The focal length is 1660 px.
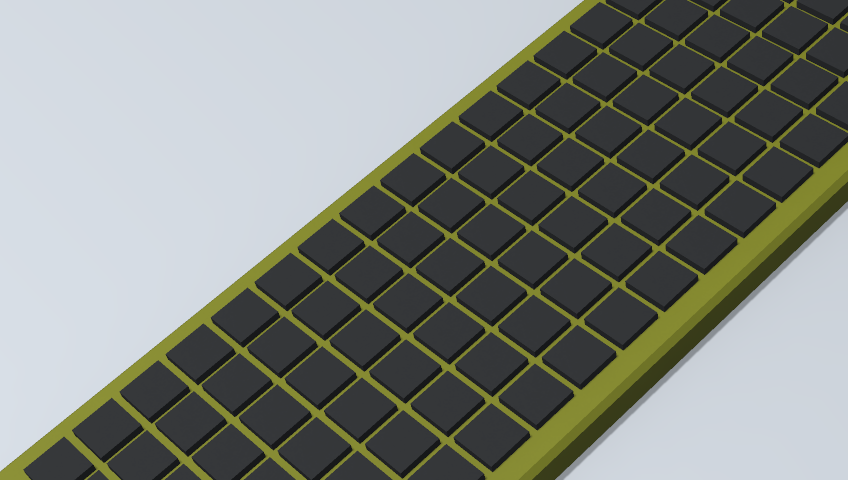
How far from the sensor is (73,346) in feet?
1.847

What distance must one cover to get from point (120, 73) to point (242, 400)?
190 mm

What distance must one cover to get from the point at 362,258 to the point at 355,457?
7.8 centimetres

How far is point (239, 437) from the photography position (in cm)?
50.5

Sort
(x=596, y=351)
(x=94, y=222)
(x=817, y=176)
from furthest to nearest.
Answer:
(x=94, y=222) > (x=817, y=176) > (x=596, y=351)

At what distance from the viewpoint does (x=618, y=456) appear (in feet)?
1.633

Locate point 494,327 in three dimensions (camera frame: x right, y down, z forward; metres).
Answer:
(0.022, 0.027, 0.520)

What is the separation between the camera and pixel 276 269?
1.795 feet

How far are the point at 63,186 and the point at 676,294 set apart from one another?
238 mm

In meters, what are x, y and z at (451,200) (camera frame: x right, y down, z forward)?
(0.009, -0.013, 0.554)

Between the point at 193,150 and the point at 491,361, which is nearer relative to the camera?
the point at 491,361

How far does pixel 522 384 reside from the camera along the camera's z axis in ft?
1.641

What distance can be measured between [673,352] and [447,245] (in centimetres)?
8.3

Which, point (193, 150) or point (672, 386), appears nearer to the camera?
point (672, 386)

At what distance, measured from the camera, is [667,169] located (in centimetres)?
54.9

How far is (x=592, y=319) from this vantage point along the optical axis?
1.679 feet

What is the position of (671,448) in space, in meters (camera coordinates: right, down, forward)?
(0.074, 0.062, 0.497)

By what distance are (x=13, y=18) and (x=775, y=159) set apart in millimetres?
325

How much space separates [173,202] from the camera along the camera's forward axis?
0.600 meters

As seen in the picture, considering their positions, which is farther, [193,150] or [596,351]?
[193,150]

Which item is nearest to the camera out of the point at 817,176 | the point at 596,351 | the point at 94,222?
the point at 596,351

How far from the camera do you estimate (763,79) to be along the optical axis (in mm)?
566

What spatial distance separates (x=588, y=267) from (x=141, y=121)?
199 mm
